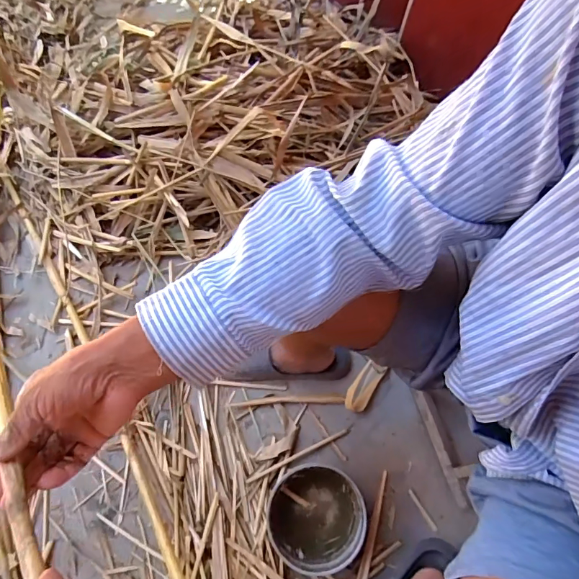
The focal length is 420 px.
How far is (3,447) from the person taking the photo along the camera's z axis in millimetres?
313

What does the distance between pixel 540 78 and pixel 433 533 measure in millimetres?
766

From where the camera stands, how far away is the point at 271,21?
1.146 meters

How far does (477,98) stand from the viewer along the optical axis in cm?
24.9

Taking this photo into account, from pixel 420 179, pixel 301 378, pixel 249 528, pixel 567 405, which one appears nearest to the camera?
pixel 420 179

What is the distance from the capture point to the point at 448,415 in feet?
2.632

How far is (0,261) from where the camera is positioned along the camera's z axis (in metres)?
0.981

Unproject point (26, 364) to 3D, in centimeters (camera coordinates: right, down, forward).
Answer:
(-52.5, 14.9, 83.6)

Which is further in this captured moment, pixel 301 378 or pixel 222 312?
pixel 301 378

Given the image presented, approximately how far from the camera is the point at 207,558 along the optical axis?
711 millimetres

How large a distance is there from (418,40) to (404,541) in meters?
1.094

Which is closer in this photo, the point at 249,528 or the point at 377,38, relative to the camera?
the point at 249,528

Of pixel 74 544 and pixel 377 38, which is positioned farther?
pixel 377 38

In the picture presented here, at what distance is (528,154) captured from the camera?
0.243m

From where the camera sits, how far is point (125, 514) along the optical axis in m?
0.742

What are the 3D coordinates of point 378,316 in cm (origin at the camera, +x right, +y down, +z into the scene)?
(9.3, 2.8, 43.9)

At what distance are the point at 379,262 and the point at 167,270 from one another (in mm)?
681

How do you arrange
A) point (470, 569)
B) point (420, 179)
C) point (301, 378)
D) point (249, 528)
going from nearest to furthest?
point (420, 179) < point (470, 569) < point (249, 528) < point (301, 378)

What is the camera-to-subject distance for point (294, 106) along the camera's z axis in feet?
2.882

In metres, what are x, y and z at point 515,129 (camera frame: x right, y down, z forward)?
(0.129, -0.092, 0.239)

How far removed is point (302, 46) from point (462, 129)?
3.101 feet

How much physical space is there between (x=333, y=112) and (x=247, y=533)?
827 mm
